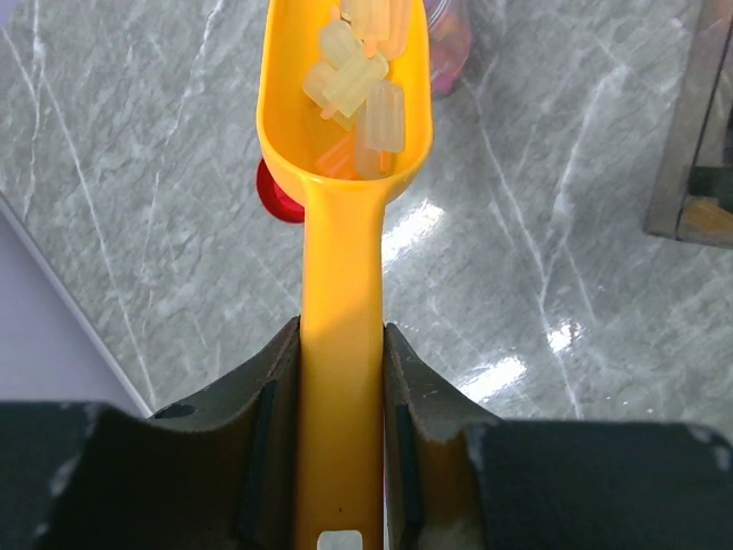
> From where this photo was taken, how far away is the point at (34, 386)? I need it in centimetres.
41.1 centimetres
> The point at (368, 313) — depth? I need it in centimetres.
12.6 centimetres
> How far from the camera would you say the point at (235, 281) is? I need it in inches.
14.9 inches
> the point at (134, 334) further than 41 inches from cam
No
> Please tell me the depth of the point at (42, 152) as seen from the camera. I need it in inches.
16.7 inches
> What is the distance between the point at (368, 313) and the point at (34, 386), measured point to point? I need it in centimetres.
42.9 centimetres
